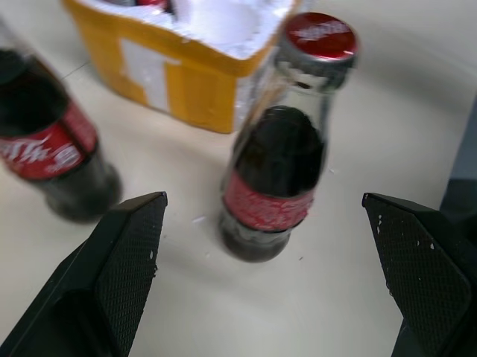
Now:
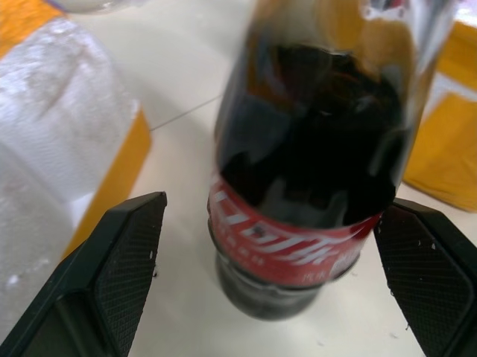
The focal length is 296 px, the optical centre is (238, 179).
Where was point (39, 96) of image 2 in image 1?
out of view
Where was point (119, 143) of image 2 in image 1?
out of view
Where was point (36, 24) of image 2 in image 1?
out of view
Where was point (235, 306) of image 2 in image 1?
[72, 224]
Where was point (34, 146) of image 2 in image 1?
out of view
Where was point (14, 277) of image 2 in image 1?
out of view
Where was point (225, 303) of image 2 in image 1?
[65, 225]
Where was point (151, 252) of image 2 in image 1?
on the gripper
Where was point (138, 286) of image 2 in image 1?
on the gripper
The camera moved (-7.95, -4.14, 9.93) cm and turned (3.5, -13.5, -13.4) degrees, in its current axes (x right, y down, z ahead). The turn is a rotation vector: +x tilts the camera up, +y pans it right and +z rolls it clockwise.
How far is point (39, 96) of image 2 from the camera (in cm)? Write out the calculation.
In image 1: out of view, so can't triangulate
Depth ≈ 12.1 cm
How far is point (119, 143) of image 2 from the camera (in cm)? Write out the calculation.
In image 1: out of view, so can't triangulate
Depth ≈ 17.4 cm
